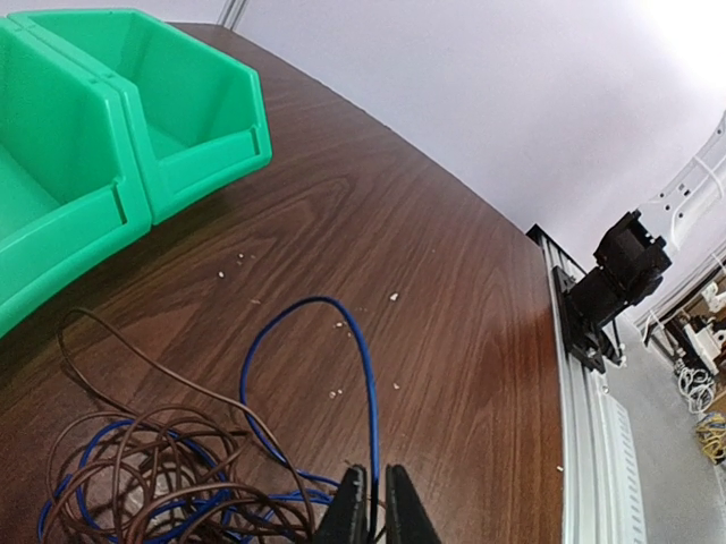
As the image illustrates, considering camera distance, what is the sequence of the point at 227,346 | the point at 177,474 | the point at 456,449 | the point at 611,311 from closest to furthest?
the point at 177,474
the point at 227,346
the point at 456,449
the point at 611,311

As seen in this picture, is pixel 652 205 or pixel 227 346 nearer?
pixel 227 346

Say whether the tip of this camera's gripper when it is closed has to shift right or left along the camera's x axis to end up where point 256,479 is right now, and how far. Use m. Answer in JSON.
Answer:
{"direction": "left", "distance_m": 0.049}

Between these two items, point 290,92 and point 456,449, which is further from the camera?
point 290,92

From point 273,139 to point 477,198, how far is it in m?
0.334

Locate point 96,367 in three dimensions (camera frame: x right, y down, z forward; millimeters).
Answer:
(-116, 36, 130)

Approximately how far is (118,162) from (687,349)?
1373mm

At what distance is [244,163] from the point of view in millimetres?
229

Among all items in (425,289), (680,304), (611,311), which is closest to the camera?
(425,289)

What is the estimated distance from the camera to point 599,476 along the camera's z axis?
25.7 cm

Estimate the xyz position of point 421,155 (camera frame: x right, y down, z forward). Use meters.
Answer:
(0.074, -0.192, 0.551)

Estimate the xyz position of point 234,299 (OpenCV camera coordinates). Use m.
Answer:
(-0.074, 0.009, 0.196)

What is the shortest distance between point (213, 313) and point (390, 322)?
0.385 ft

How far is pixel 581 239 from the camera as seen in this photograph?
60.5cm

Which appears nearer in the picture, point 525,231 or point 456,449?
point 456,449

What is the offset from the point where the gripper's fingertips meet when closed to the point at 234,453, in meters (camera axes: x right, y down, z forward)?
(-0.056, 0.015, 0.043)

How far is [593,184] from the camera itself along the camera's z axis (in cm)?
55.1

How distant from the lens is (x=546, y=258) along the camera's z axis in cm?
55.3

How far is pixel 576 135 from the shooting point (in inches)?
20.53

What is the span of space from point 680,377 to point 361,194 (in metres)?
0.713

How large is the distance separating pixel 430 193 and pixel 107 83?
38.3 cm

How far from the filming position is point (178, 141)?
256 millimetres

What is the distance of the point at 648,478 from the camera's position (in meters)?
0.292

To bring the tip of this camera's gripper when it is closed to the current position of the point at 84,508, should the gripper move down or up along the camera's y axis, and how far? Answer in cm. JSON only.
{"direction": "down", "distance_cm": 2.6}

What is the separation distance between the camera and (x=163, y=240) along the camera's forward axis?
0.195 m

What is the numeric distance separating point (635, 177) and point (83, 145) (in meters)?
0.703

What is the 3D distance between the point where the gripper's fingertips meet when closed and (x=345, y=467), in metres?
0.080
